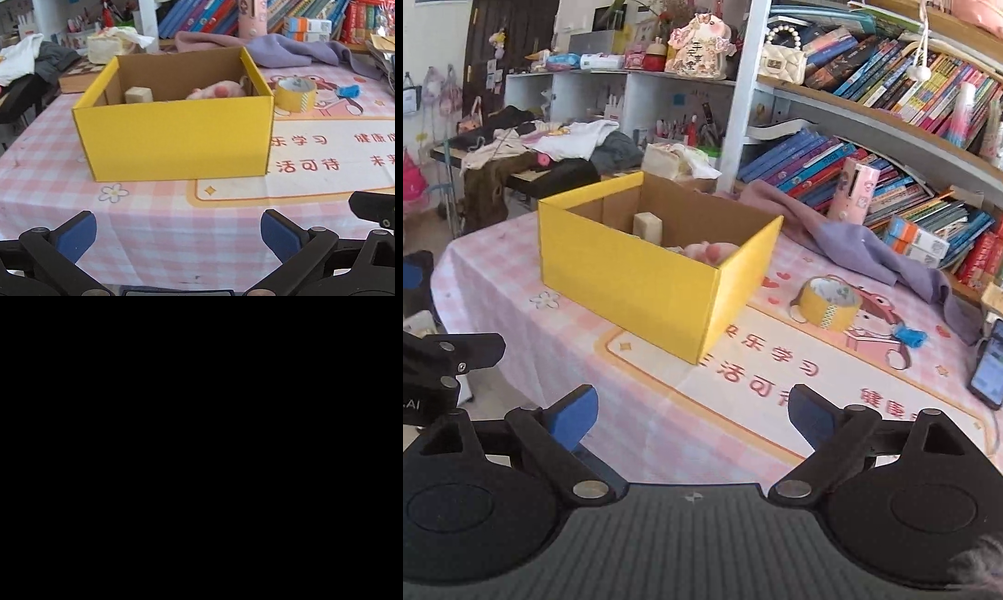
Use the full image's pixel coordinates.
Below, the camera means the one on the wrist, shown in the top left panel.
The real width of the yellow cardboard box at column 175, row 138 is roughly 9.4 inches.
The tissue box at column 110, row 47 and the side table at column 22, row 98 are 11.4 inches apart.
